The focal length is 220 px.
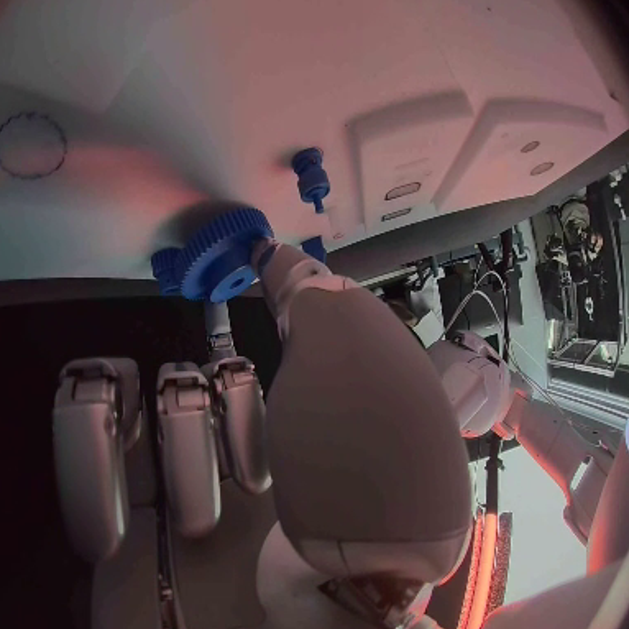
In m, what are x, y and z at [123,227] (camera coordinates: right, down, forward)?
(-0.093, -0.038, 0.082)

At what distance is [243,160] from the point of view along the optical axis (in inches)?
3.31

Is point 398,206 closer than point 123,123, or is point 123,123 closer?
point 123,123

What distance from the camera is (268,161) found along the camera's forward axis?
9.1 cm

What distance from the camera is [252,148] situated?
8.0cm

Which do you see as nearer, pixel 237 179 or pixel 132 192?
pixel 132 192

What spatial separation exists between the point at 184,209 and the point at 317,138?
0.230 feet

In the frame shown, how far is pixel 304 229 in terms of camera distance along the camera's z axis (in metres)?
0.178

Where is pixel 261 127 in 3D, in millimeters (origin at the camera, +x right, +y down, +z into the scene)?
(-17, -56, 71)

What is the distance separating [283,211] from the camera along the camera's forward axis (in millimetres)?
140

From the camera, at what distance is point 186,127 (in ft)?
0.184

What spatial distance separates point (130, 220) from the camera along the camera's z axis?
0.081 m

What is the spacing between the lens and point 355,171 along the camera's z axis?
11.0cm

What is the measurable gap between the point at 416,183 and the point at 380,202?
0.027 meters

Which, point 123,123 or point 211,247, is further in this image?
point 211,247

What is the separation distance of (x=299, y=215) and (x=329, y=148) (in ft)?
0.203

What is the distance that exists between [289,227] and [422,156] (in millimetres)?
101

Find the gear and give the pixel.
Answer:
[214, 260]
